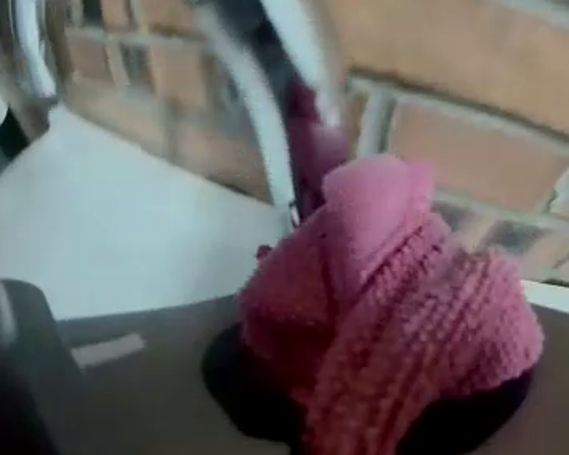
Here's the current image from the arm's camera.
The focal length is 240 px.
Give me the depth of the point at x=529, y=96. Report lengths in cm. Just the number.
5.8
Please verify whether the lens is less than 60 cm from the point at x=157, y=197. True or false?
true
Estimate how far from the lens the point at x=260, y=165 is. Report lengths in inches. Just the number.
7.3
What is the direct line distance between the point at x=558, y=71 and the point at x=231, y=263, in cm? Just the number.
25.1
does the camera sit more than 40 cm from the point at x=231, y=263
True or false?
false
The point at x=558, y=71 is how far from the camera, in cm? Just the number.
4.2
